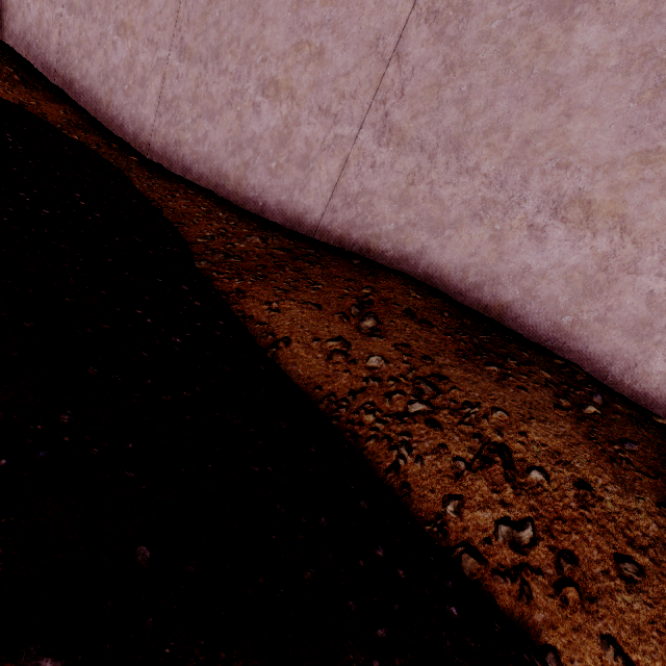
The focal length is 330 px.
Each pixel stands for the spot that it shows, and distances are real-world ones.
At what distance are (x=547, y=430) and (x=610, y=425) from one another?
2.12ft

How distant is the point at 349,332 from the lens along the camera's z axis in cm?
258

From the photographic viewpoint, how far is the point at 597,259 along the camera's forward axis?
292 cm

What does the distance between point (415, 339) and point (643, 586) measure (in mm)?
1716

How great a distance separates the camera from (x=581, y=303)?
3010 millimetres

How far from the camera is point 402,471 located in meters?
1.81

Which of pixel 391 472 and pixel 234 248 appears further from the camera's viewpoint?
pixel 234 248

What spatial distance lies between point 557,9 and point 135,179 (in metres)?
5.35

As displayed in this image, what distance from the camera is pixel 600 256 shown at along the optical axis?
2902 mm

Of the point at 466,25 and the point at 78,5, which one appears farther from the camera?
the point at 78,5

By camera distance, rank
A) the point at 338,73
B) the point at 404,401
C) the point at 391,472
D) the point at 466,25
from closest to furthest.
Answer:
the point at 391,472 < the point at 404,401 < the point at 466,25 < the point at 338,73

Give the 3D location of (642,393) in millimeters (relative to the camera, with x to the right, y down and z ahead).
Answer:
(2657, 522, 2857)

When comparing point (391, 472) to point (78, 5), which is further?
point (78, 5)

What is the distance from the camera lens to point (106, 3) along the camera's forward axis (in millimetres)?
6160

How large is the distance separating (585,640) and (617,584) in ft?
1.01

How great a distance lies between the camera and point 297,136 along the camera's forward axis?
436 centimetres

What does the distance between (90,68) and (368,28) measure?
6329mm

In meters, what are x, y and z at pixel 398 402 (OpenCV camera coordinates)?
(0.41, 0.44, 2.11)

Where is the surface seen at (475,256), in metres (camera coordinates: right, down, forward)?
(1.46, -0.79, 3.42)

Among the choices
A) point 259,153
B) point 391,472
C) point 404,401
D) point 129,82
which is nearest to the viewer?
point 391,472

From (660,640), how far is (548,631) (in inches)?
18.1

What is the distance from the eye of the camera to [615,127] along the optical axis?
9.07 feet

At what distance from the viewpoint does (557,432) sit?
6.59 ft
